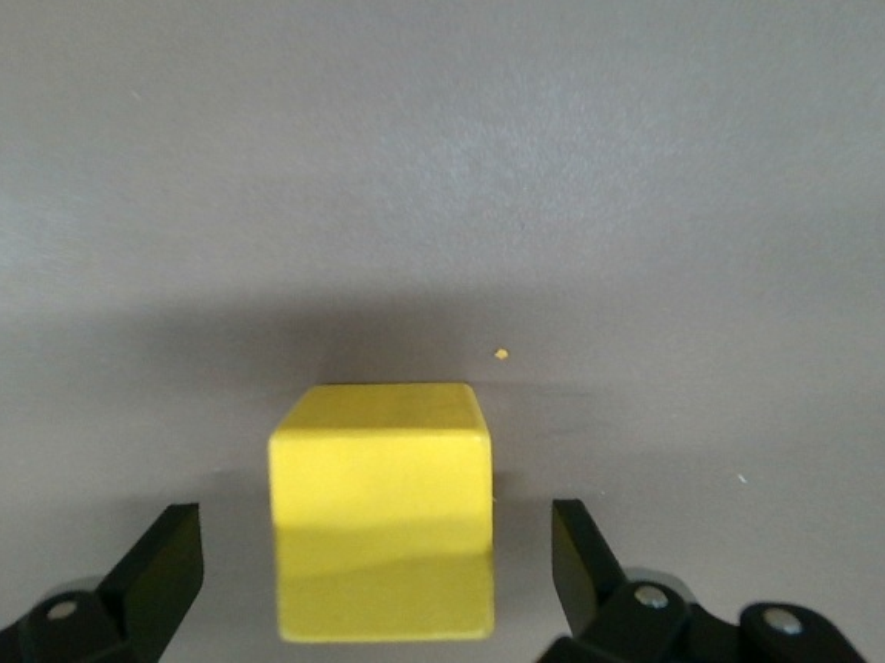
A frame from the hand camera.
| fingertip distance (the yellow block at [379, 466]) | 1.6 inches |
